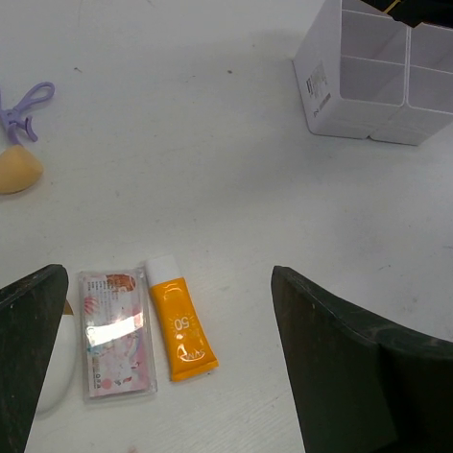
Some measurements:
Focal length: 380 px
how far in front of the tool tip is the orange tube, along the approach
(Unit: centimetres) Round it. Reply in plain English.
Around 7 cm forward.

For this image, determine the depth of the pink packet. (Unit: centimetres) Round it. Reply in plain English.
About 34 cm.

Left/right offset of the pink packet with respect to the end effector? (Unit: centimetres) Round it. Reply in plain English.
Close to 6 cm to the left.

